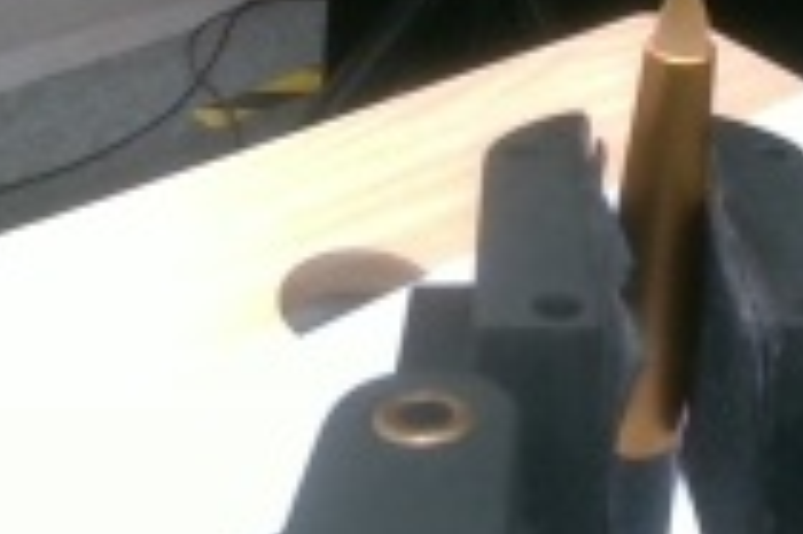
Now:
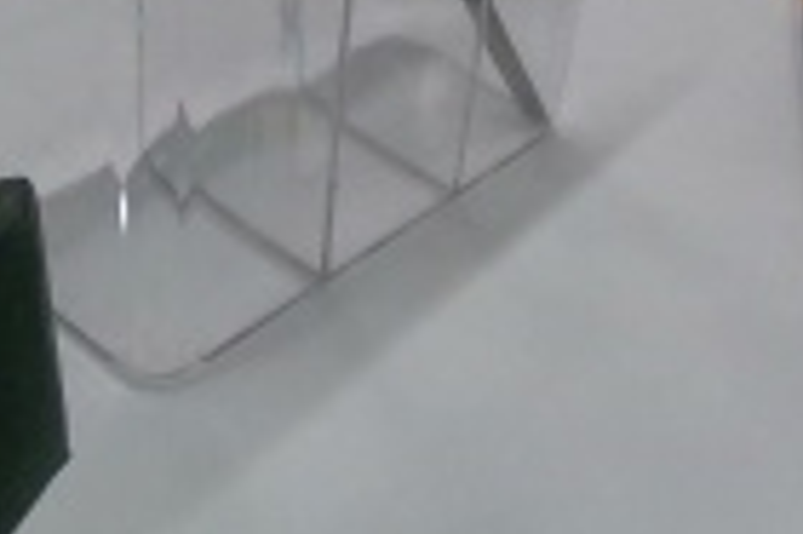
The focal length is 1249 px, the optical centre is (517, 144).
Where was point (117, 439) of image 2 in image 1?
out of view
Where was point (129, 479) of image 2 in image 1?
out of view
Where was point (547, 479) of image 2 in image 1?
out of view
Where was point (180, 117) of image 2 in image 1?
out of view
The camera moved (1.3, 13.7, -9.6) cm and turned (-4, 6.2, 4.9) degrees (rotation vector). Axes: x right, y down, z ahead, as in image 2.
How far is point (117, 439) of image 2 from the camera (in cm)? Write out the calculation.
Same point in image 1: out of view, so can't triangulate
Estimated depth ≈ 21.1 cm
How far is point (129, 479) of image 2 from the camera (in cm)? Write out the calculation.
Same point in image 1: out of view, so can't triangulate
Estimated depth ≈ 20.5 cm
